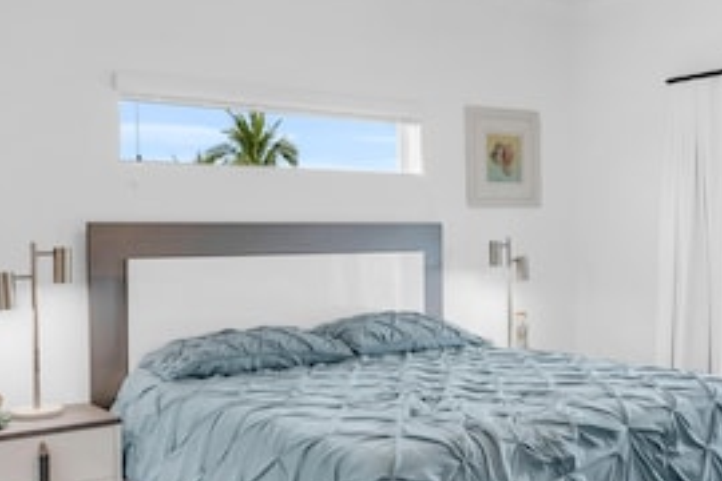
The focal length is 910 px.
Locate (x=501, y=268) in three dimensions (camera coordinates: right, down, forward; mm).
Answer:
(893, 176, 5644)

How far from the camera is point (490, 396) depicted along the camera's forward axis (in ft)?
10.8

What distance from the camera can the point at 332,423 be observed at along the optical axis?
9.62 ft

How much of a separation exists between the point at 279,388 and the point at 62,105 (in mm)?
1641

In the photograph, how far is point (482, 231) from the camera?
558 centimetres

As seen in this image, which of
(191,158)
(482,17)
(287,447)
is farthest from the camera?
(482,17)

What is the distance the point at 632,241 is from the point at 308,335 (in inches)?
95.0

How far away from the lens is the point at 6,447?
352cm

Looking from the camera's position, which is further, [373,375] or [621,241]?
[621,241]

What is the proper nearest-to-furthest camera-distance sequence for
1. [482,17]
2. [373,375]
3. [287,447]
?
[287,447] < [373,375] < [482,17]

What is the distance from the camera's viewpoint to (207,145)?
4.65m

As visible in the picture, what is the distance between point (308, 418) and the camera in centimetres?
303

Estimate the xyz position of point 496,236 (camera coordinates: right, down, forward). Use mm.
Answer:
(858, -26, 5642)

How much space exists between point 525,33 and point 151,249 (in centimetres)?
291

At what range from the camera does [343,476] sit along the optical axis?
2.54m

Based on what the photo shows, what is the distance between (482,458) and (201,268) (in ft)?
7.04

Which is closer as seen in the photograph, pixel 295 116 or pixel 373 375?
pixel 373 375

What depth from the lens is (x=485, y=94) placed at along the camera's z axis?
18.4 ft

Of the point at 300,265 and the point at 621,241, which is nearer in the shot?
the point at 300,265

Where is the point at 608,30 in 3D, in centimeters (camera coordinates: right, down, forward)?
(163, -138, 581)

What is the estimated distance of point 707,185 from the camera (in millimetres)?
5118

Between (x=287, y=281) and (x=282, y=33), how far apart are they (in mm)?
1304

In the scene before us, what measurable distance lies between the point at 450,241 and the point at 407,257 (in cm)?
40
